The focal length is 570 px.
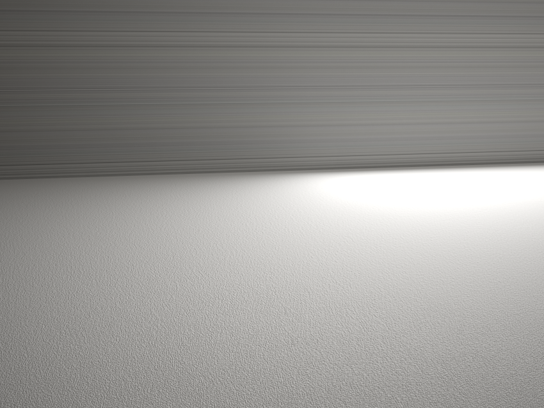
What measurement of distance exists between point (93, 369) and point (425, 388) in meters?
0.84

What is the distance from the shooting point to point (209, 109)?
3808 millimetres

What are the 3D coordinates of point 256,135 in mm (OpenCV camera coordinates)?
(-105, -473, 3906)

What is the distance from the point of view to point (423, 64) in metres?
3.97

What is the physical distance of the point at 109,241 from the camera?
2.49 m

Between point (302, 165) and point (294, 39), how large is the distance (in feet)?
2.91

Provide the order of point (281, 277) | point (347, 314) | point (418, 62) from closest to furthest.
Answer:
point (347, 314)
point (281, 277)
point (418, 62)

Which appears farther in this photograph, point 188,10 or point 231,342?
point 188,10

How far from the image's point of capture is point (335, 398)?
4.54 ft

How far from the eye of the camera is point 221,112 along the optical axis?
3.82 meters

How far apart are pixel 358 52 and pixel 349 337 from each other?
265 centimetres

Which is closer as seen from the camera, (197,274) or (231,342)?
(231,342)

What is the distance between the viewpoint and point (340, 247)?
243 centimetres

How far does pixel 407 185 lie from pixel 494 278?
1.50 m

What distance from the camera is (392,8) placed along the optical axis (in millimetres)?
3829

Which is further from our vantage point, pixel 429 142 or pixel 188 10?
pixel 429 142

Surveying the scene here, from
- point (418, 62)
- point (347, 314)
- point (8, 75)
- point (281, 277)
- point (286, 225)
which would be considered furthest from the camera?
point (418, 62)

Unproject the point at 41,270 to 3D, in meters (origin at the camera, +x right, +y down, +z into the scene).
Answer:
(-0.87, 0.25, 2.17)

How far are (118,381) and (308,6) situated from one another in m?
2.96

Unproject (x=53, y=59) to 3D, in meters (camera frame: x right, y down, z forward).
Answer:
(-1.41, -0.93, 3.57)

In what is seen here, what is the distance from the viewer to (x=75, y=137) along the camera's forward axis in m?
3.71

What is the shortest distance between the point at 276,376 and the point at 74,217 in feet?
5.71

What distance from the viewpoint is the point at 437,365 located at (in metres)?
1.53
